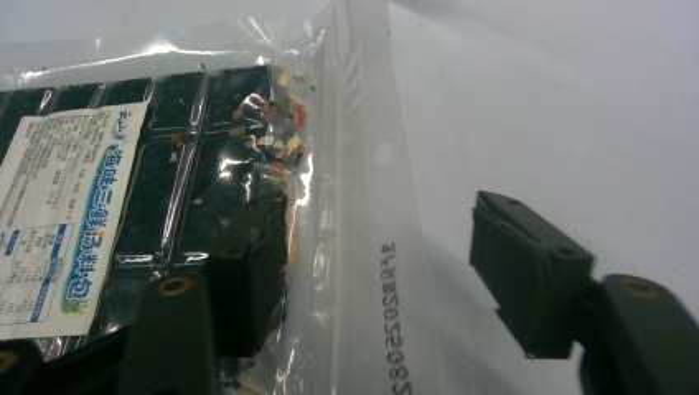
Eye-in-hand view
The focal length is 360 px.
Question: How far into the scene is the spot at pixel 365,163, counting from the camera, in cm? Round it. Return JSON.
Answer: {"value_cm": 15}

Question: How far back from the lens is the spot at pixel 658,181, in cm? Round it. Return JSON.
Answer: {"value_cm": 13}

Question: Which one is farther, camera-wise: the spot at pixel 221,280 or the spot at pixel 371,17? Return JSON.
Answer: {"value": "spot at pixel 371,17"}

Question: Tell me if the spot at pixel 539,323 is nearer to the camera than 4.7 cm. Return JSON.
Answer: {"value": false}

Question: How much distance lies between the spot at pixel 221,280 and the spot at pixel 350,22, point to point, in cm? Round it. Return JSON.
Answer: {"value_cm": 16}

